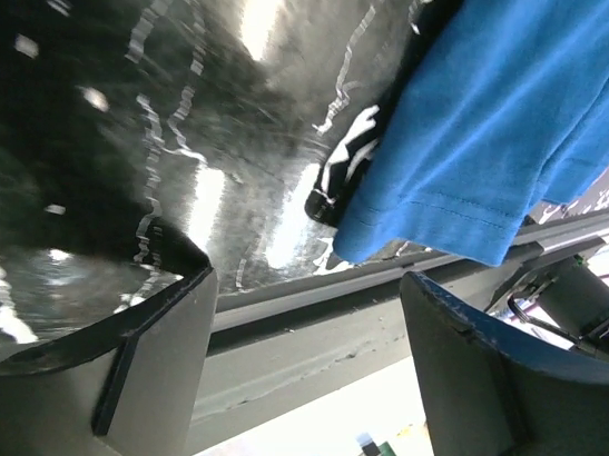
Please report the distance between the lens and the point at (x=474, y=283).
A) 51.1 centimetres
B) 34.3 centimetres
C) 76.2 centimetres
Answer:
B
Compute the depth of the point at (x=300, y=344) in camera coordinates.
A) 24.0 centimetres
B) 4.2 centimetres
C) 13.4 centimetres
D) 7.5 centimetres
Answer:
A
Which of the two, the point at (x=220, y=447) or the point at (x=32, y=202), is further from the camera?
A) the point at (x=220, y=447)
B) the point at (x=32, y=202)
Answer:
A
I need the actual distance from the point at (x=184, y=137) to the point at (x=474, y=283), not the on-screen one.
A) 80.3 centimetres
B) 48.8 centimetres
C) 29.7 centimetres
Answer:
C
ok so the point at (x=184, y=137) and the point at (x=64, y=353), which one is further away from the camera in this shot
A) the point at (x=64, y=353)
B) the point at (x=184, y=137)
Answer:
B
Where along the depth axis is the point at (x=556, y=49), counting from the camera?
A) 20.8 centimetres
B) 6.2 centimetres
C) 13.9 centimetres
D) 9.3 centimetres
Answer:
C
